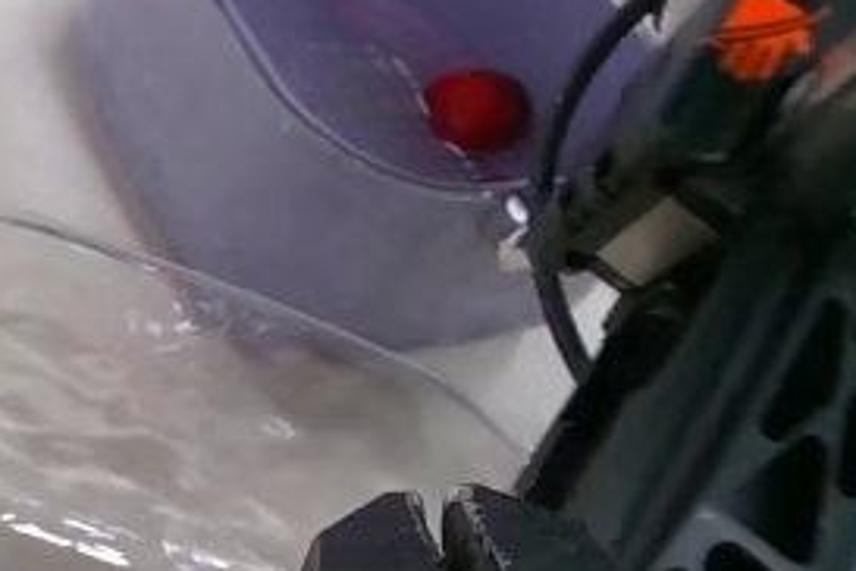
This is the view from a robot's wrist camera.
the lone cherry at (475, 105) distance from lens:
38.4 centimeters
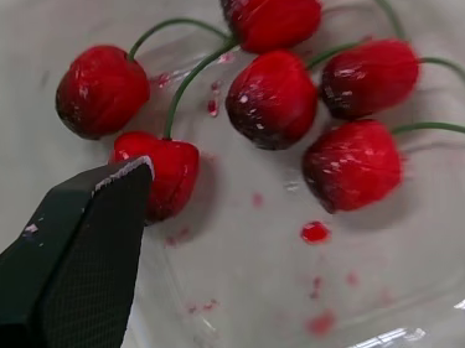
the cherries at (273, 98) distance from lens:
14.6 centimeters
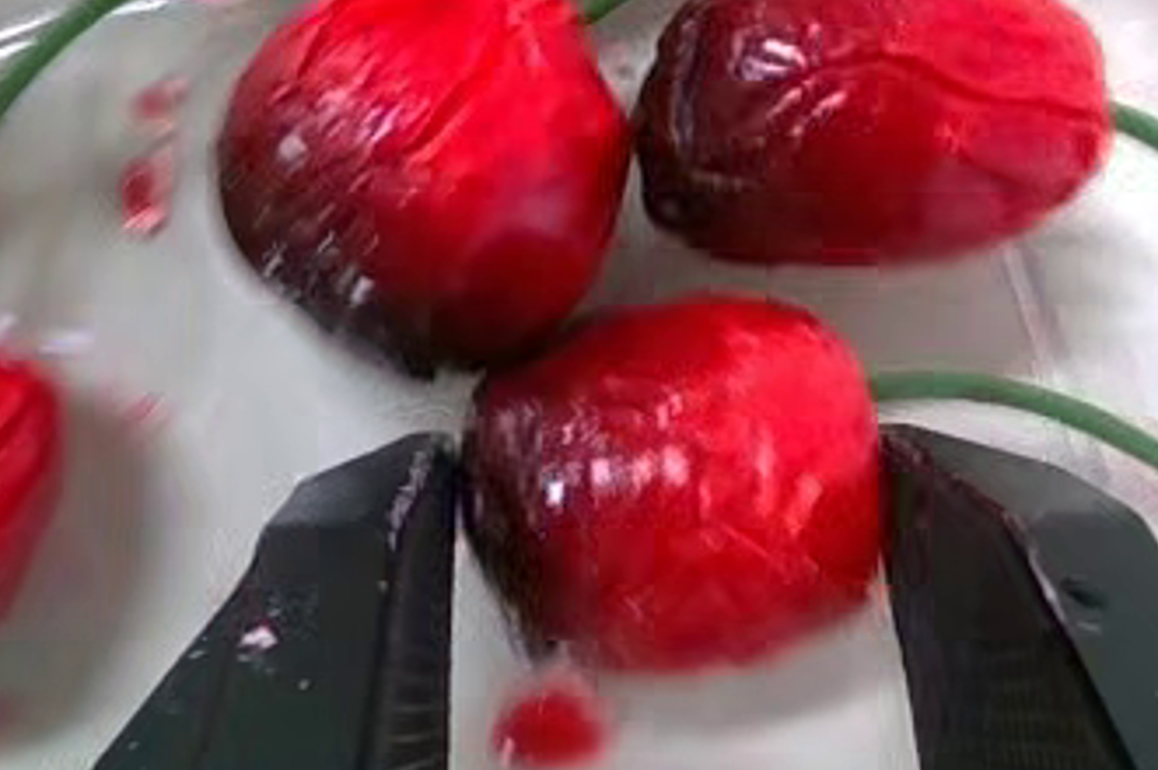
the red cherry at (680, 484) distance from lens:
8.8 centimeters
